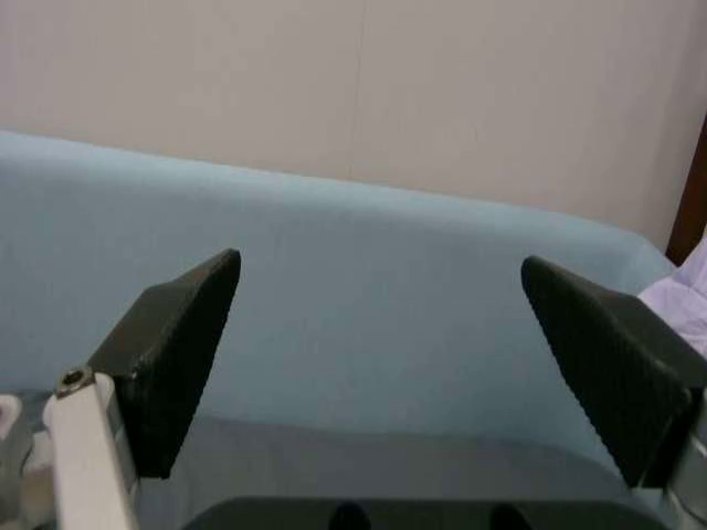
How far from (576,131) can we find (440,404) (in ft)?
1.08

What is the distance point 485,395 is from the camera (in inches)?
16.50

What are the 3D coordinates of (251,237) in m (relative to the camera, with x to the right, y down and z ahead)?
(-0.101, -0.022, 0.366)

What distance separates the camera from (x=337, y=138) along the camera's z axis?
18.11 inches

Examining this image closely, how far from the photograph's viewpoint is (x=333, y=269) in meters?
0.38

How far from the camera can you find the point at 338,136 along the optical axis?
0.46 m

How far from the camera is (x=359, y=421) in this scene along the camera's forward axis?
421 mm

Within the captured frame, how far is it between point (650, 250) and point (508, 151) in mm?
178

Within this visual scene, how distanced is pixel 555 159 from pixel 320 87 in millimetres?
321

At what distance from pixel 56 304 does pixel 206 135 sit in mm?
212

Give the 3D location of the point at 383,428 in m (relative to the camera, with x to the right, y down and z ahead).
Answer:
(0.040, 0.144, 0.427)

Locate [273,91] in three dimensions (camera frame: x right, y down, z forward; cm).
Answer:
(-9.6, -16.5, 44.5)

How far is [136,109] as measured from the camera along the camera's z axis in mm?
440

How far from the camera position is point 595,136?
18.88 inches

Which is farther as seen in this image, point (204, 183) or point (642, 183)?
point (642, 183)

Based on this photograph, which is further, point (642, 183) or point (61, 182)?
point (642, 183)

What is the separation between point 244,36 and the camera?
0.43 metres

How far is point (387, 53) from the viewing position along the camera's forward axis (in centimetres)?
44.7

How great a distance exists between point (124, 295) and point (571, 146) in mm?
562

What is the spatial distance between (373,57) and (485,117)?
15.7cm
